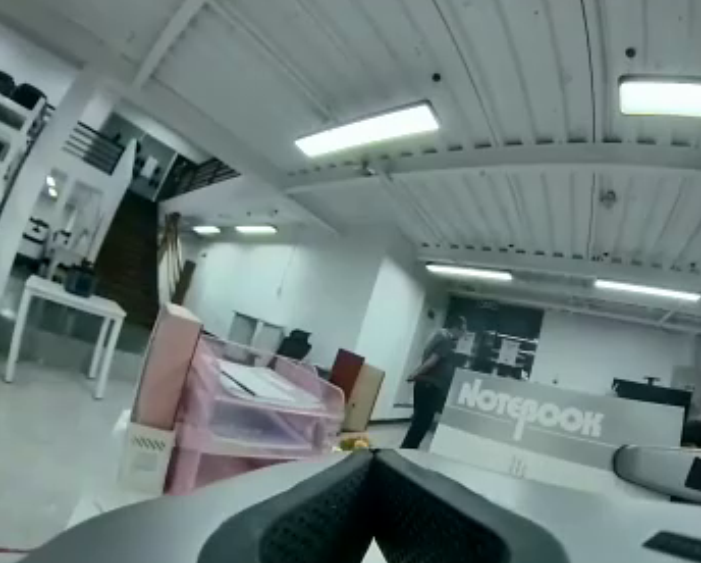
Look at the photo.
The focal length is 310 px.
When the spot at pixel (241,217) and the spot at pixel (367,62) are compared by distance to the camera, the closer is the spot at pixel (367,62).
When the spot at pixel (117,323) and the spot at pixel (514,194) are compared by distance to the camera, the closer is the spot at pixel (117,323).
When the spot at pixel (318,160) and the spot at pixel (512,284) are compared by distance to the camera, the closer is the spot at pixel (318,160).
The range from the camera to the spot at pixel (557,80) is 1.4 meters.
